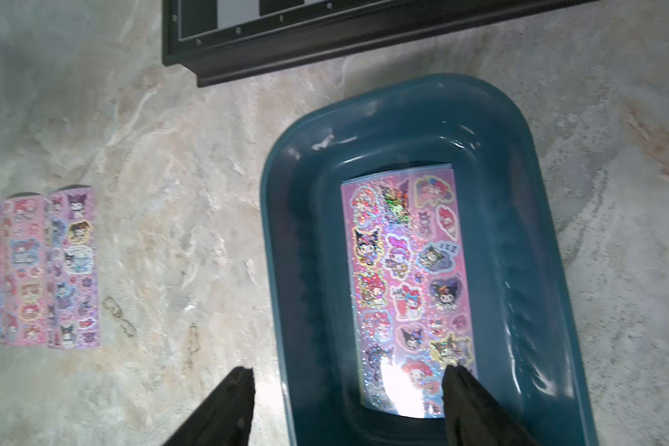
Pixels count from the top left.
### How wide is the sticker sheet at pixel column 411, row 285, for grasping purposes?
8.6 centimetres.

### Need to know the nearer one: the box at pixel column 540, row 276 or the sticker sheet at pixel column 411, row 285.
The box.

